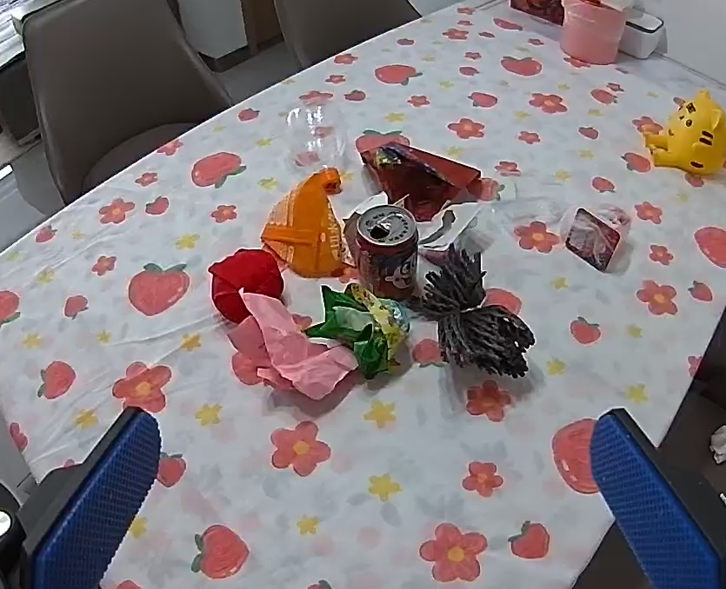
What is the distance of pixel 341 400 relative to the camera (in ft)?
1.66

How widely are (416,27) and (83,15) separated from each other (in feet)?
2.66

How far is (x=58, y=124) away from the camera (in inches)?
43.62

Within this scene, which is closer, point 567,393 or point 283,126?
point 567,393

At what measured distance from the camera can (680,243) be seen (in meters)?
0.61

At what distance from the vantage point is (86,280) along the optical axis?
0.61 meters

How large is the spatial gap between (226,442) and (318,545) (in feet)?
0.43

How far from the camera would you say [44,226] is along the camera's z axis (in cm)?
68.2

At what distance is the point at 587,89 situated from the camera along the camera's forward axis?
860mm

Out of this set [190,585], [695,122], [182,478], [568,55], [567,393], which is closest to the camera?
[190,585]

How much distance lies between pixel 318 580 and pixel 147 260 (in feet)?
1.41

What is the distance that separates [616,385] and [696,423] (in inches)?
16.45

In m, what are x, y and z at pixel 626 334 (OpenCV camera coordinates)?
(0.286, 0.047, 0.532)

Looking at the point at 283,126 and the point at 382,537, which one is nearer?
the point at 382,537

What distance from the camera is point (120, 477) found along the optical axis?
0.10 meters

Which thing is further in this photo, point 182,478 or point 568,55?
point 568,55

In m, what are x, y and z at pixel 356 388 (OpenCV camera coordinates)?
(-0.006, 0.091, 0.512)

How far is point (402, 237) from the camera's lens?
0.52 metres

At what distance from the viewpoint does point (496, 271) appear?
0.60 metres

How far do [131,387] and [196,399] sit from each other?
0.250 feet

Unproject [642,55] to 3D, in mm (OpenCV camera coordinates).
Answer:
(595, -503, 942)

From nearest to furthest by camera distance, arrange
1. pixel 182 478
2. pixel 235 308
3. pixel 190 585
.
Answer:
pixel 190 585, pixel 182 478, pixel 235 308

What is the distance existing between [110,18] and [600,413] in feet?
4.34
